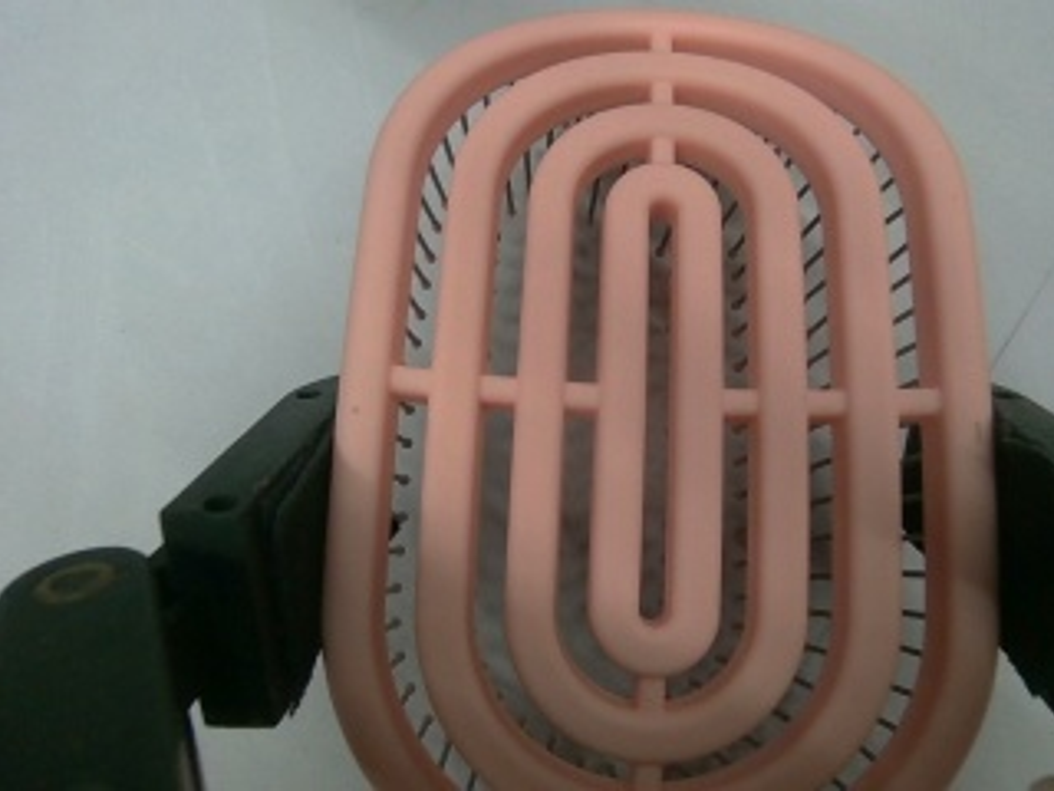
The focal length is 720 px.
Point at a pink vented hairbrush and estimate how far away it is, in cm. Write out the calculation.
Location: (706, 262)
Edge pixels: (340, 400), (989, 400)
Size in the image = 989 − 340 = 649 px
Physical size ≈ 6.6 cm
Depth = focal length × physical size ÷ size in the image = 720 × 6.6 ÷ 649 = 7.3 cm
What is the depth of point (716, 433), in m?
0.07
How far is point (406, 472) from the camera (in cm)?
10.2
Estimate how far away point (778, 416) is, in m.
0.07
